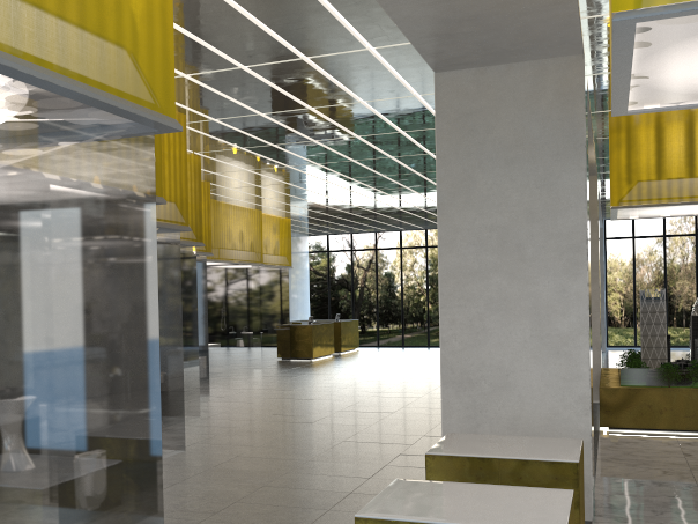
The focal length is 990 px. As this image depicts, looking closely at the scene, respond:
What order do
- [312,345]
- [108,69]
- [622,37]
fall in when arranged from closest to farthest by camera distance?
[108,69] → [622,37] → [312,345]

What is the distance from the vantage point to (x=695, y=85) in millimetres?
8469

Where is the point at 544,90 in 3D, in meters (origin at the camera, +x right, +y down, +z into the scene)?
(2.15, -1.97, 12.87)

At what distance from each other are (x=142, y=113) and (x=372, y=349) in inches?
1761

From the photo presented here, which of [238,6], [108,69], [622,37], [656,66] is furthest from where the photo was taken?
[238,6]

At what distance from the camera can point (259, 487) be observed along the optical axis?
14.0m

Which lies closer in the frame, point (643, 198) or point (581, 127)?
point (581, 127)

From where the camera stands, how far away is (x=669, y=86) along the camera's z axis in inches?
332

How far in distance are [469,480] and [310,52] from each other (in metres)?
6.41

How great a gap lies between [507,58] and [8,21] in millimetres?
8576

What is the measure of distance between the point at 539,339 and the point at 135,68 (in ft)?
24.9

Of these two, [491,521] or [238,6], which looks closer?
[491,521]

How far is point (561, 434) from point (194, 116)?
840 cm

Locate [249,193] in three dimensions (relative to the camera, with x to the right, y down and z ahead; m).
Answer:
(-3.04, -2.14, 31.48)

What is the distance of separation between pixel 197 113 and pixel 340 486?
7.00m

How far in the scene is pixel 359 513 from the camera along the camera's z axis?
7088 millimetres

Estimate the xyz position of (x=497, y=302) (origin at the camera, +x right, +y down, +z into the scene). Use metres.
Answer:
(1.67, 0.50, 12.91)

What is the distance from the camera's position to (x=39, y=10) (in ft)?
17.1

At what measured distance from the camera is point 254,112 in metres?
17.8

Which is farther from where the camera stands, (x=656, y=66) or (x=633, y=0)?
(x=656, y=66)

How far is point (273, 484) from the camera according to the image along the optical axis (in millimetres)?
14260

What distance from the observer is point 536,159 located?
12.9 meters

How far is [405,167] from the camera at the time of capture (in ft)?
88.2
